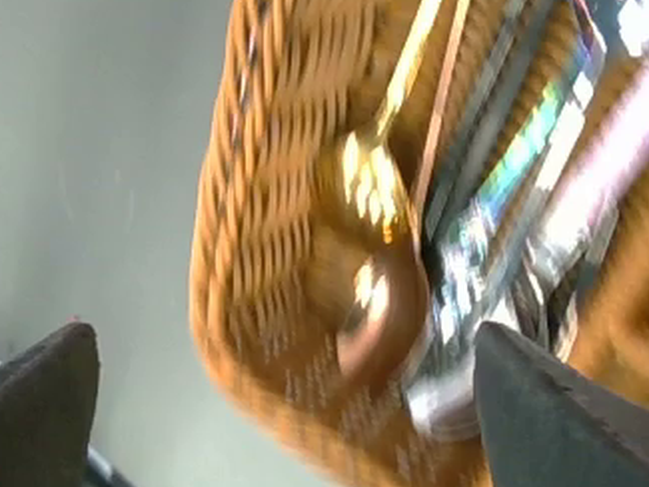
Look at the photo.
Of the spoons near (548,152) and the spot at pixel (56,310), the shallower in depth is the spoons near (548,152).
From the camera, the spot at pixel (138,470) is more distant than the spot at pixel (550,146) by 22.4 cm.
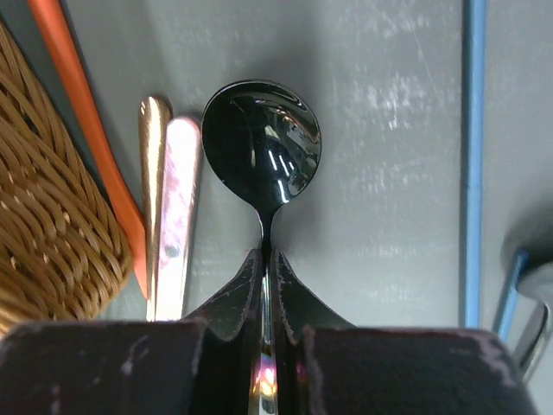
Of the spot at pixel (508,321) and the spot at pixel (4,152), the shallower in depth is the spot at pixel (4,152).
